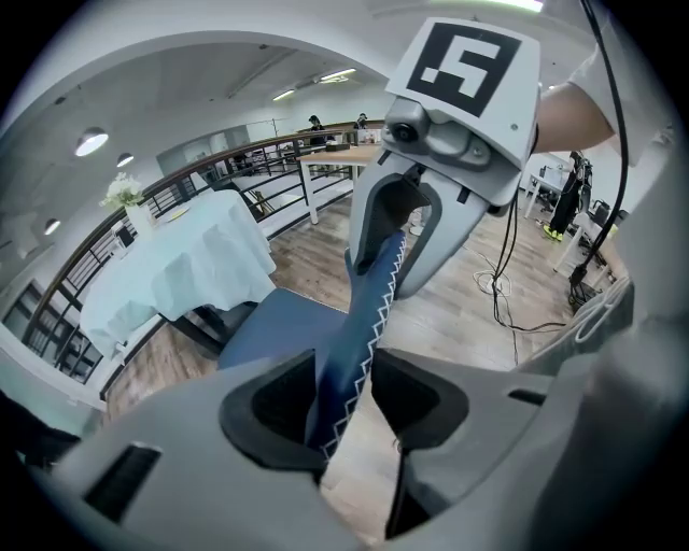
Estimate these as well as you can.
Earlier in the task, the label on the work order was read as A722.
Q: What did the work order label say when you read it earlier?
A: The work order label said A722.
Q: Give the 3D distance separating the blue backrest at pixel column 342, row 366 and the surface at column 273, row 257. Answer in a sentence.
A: Measured in 3D, the distance from the blue backrest at pixel column 342, row 366 to the surface at column 273, row 257 is 154.9 centimetres.
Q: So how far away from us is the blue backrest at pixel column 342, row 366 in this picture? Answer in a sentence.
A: The image puts the blue backrest at pixel column 342, row 366 at a depth of 9.1 centimetres.
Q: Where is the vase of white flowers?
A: On the cloth-covered table
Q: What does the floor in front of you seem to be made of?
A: It seems to be made of wood or wood-look planks.
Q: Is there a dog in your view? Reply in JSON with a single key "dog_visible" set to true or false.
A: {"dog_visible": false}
